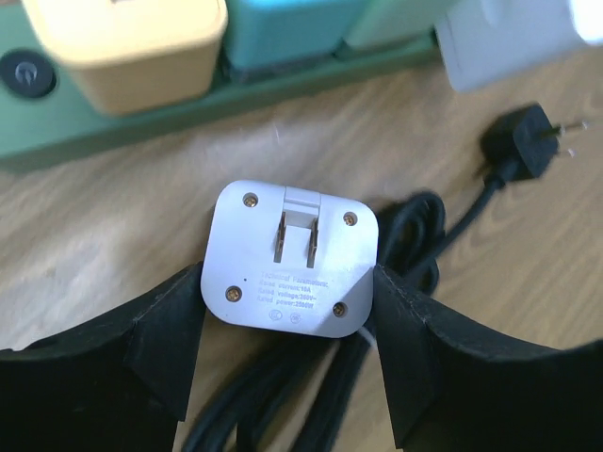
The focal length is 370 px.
If the camera were level and pointing due south, would the green plastic power strip be toward the west or east?
A. east B. west
Answer: A. east
Which is safer from a crop that removes the top part of the photo, the white square plug adapter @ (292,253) or the black plug?
A. the black plug B. the white square plug adapter
Answer: B. the white square plug adapter
Poking the black plug so it moves away from the image's vertical centre line: left or right side?
A. right B. left
Answer: B. left
To list the green plastic power strip ahead of the white square plug adapter when naming things across the image from one edge to the other, which edge, right or left, do you begin at?
A. left B. right
Answer: A. left
To widen the gap between the black plug and the white square plug adapter by nudging only the white square plug adapter, which side of the white square plug adapter do you touch, left or right, in the camera's view?
A. right B. left
Answer: A. right
